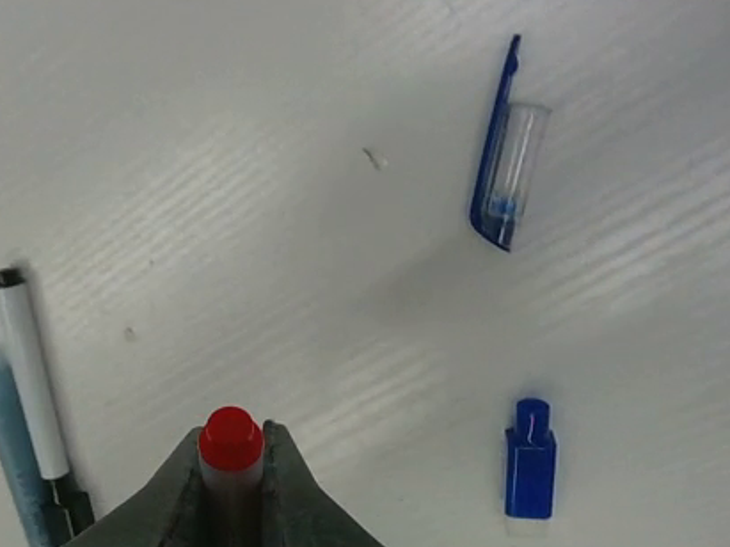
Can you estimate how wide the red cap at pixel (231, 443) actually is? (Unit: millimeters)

I'd say 11 millimeters.

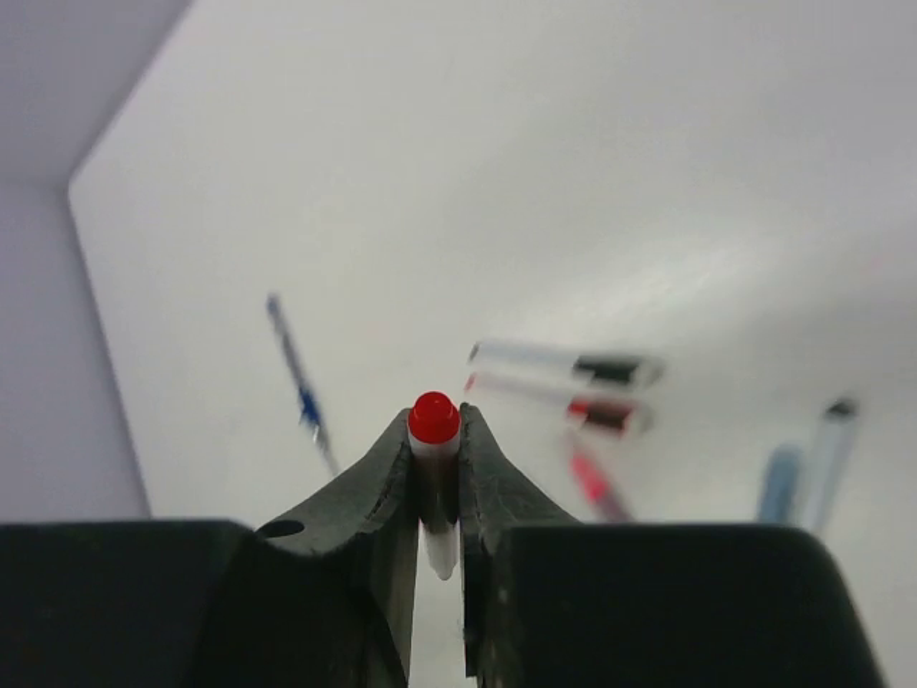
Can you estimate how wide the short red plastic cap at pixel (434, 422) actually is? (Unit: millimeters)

I'd say 11 millimeters.

